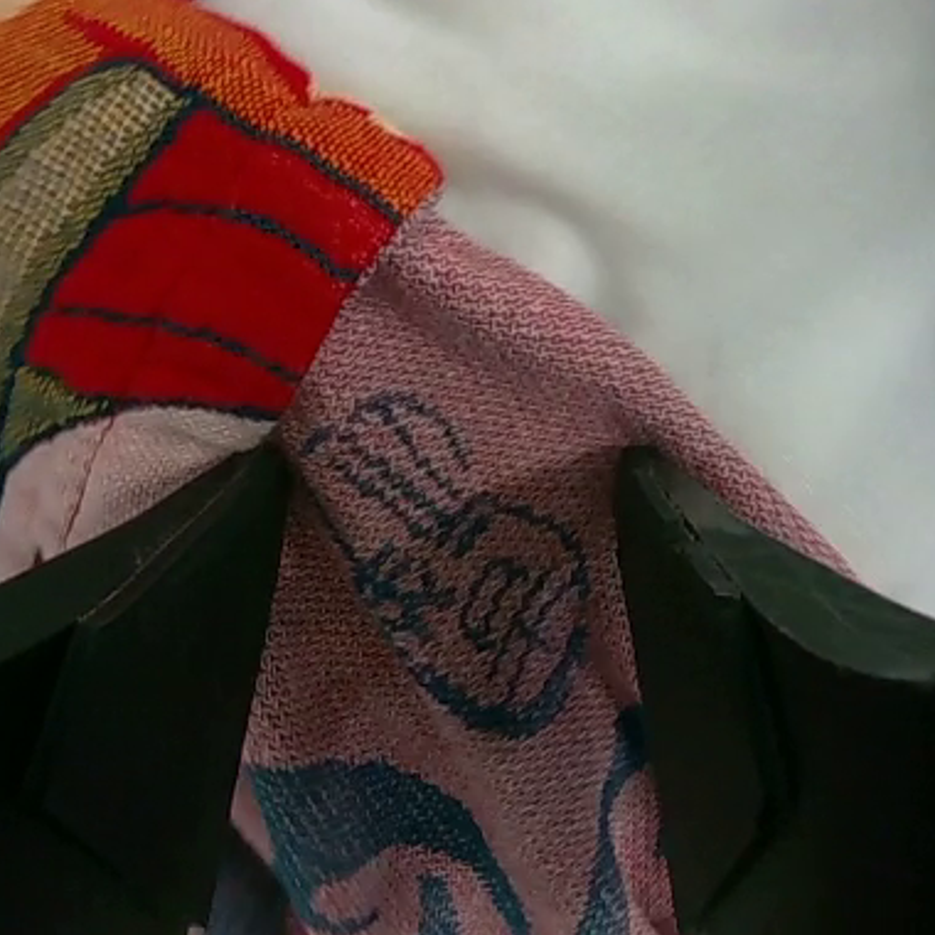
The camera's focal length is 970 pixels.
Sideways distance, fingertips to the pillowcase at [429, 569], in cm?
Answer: left: 0.2cm
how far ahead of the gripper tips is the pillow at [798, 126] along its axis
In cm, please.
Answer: roughly 6.3cm
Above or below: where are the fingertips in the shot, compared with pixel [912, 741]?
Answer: above
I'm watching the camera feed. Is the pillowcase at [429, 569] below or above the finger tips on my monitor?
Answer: below
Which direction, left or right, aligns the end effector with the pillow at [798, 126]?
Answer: right
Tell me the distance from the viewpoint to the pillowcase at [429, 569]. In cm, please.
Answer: roughly 14.1cm
